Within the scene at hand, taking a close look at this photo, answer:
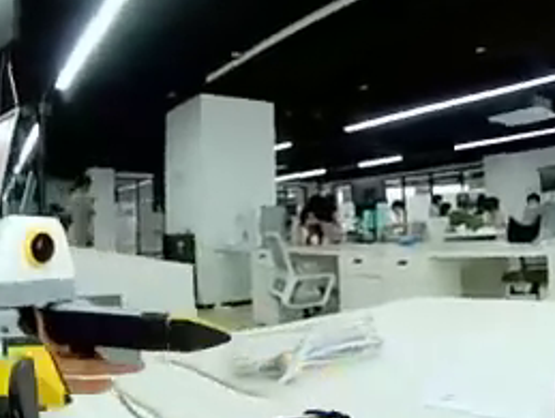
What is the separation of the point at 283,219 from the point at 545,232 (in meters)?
2.381

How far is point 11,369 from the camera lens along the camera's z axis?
0.095 meters

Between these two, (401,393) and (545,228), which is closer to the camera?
(401,393)

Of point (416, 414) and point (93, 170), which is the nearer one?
point (416, 414)

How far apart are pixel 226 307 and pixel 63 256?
4644 mm

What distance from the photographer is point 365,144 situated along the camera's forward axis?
17.903 ft

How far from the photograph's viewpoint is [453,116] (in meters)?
4.946

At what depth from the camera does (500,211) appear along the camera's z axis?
4.778 m

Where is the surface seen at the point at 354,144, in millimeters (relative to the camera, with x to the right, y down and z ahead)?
(956, -794, 5526)

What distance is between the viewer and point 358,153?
18.027ft

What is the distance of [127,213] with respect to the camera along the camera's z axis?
567.9 cm

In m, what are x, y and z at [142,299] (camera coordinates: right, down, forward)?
(-0.668, 0.452, 2.150)

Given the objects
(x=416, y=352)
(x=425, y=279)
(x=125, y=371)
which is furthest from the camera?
(x=425, y=279)

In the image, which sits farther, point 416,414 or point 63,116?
point 63,116

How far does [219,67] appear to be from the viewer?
14.817 ft

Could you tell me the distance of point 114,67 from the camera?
4508 millimetres

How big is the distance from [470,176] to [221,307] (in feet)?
10.648

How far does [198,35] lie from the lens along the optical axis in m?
3.871

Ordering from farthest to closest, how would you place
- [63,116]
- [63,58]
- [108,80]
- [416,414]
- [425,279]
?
1. [63,116]
2. [108,80]
3. [63,58]
4. [425,279]
5. [416,414]

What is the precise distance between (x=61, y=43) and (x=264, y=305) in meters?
3.054

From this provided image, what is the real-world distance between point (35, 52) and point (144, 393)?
14.578ft

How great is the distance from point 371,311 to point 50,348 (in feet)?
2.548

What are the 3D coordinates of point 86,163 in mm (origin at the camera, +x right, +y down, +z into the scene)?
(-2525, -556, 5600)
